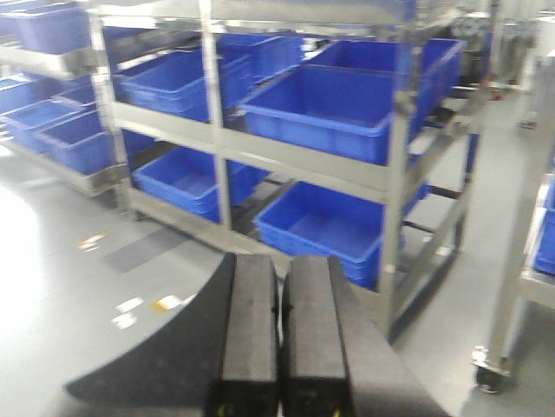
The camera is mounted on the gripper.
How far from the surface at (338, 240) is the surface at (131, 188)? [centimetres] 103.6 cm
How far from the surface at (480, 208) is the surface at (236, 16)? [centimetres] 142.0 cm
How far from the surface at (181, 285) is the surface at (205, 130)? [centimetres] 60.4 cm
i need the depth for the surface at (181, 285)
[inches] 65.6 in
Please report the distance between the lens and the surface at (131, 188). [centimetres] 198.1 cm
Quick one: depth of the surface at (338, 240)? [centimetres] 142.0 cm
